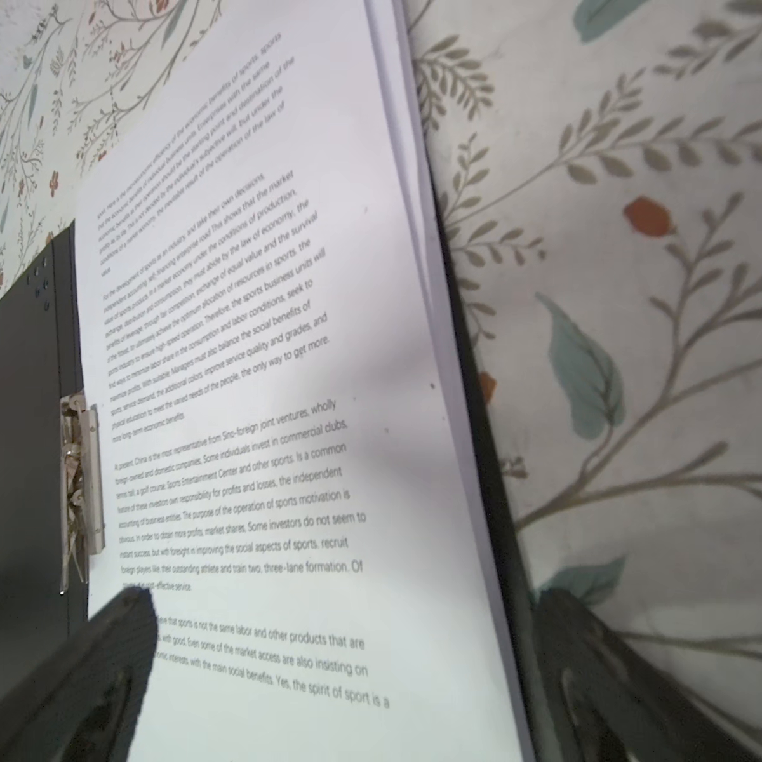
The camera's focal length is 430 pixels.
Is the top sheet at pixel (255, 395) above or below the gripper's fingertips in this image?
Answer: In the image, the top sheet at pixel (255, 395) is above the gripper's fingertips.
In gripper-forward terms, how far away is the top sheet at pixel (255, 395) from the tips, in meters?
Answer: I'd say 0.069 meters.
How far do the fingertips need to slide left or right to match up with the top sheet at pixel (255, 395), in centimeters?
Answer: 3.0 centimeters to the left or so.
